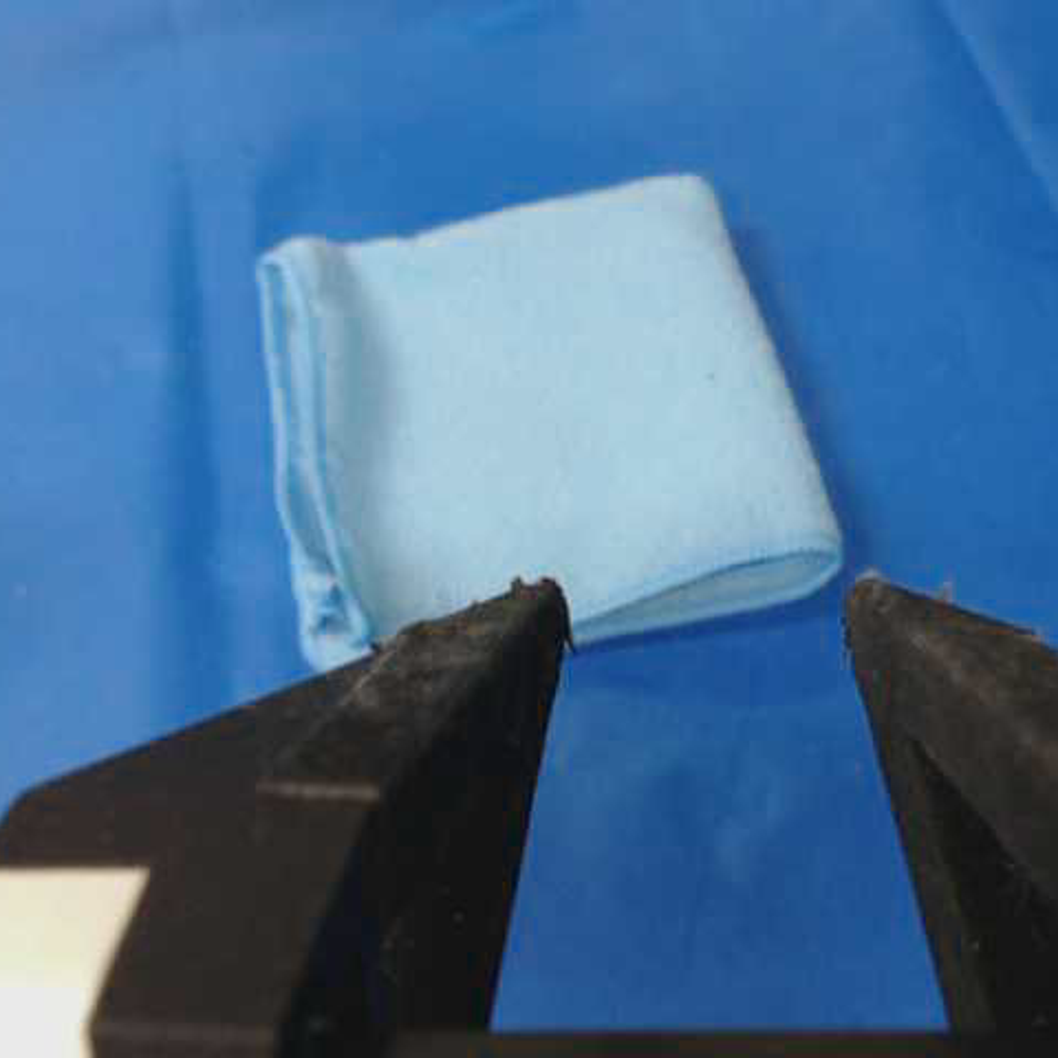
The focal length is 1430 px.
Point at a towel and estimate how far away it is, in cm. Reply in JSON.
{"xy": [525, 391], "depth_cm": 40.8}
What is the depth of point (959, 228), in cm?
45.6
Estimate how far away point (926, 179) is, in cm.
47.0
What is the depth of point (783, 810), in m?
0.342
